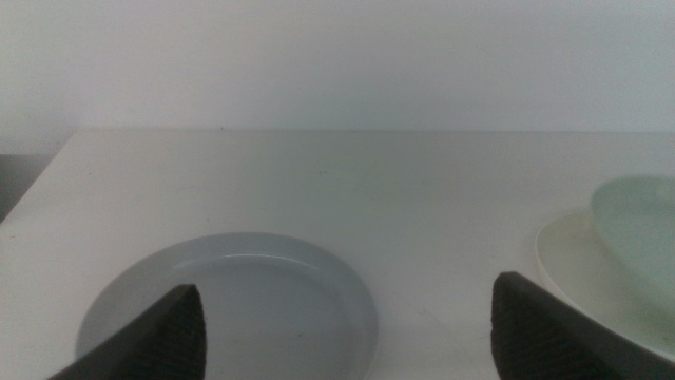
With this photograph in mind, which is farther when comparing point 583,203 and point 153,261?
point 583,203

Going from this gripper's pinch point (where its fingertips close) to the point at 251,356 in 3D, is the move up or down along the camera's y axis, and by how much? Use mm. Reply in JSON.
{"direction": "down", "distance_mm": 74}

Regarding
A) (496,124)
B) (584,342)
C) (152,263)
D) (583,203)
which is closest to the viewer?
(584,342)

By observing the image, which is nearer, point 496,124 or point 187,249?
point 187,249

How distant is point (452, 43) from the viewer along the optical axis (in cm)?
59.4

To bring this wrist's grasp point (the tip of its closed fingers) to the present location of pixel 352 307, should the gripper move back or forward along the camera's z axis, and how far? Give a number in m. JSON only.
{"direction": "forward", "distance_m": 0.222}

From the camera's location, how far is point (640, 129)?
676 mm

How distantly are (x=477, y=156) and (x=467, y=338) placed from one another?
328mm

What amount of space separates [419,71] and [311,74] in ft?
0.45

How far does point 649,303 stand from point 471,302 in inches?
5.39

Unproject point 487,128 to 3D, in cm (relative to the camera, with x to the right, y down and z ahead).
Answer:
(19.9, -8.8, 65.6)

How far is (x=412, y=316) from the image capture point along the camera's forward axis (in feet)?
1.12

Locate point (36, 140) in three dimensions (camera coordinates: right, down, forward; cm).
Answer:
(-39.2, -6.6, 61.3)

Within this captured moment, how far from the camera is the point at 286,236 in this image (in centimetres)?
39.7

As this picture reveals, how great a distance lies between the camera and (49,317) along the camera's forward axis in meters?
0.32

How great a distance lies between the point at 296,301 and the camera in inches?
13.60

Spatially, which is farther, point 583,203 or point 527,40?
point 527,40

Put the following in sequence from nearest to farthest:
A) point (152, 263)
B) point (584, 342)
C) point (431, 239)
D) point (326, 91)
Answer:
point (584, 342) → point (152, 263) → point (431, 239) → point (326, 91)

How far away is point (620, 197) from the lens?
19.94 inches

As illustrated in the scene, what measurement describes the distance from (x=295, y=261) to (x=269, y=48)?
1.002ft

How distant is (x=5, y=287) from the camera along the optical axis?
342 mm

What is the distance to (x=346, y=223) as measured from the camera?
0.45 m

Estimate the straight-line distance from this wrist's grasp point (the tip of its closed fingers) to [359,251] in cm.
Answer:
29.0

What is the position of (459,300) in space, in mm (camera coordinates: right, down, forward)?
(87, 81, 359)

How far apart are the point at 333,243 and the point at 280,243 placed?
0.05 meters

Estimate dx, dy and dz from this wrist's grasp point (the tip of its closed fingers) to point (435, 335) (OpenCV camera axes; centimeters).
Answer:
(5.9, 6.9, 20.7)

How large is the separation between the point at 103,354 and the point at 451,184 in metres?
0.48
